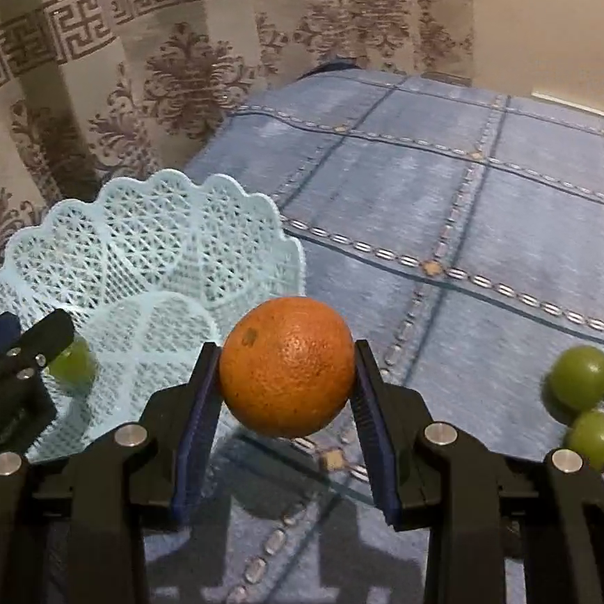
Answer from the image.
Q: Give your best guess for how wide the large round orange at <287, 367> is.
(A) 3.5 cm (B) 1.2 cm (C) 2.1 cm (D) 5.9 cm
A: (A) 3.5 cm
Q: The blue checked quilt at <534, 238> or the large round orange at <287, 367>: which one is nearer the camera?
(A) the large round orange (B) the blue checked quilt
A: (A) the large round orange
